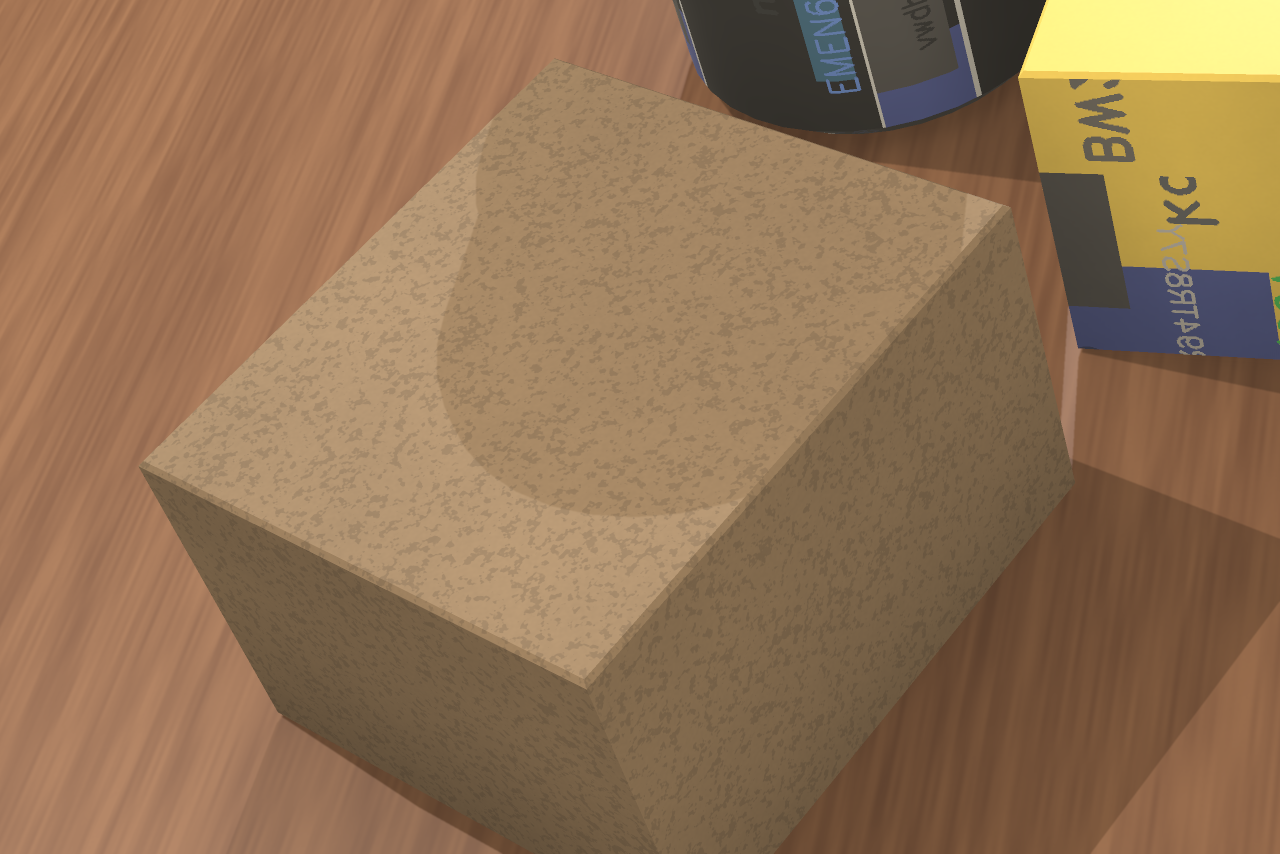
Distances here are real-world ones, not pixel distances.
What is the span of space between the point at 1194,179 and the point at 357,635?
148 mm

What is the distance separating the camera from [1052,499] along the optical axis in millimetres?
463

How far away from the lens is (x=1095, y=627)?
1.467 feet

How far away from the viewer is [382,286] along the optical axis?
1.474ft

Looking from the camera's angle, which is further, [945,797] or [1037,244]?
[1037,244]

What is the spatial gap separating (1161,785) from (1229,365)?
85mm

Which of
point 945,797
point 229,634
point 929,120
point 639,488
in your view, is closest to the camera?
point 639,488

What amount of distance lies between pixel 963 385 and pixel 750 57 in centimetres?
12.0

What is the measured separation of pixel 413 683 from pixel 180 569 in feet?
0.321

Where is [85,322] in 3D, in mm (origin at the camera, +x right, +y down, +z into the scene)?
(-108, -20, 564)

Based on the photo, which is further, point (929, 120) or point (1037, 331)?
point (929, 120)

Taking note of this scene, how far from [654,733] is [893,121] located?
171 mm

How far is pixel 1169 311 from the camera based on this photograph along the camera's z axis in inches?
18.67

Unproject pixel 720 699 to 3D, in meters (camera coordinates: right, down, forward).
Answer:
(0.011, 0.038, 0.408)

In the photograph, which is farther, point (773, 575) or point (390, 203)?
point (390, 203)

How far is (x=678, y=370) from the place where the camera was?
419mm

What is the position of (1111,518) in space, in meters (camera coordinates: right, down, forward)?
(0.075, 0.015, 0.461)

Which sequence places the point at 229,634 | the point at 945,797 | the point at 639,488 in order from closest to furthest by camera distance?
1. the point at 639,488
2. the point at 945,797
3. the point at 229,634

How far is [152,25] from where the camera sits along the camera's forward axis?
24.78 inches

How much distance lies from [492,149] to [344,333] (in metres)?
0.043

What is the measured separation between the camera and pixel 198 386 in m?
0.542

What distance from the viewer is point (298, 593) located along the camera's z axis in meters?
0.430

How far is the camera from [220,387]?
443mm
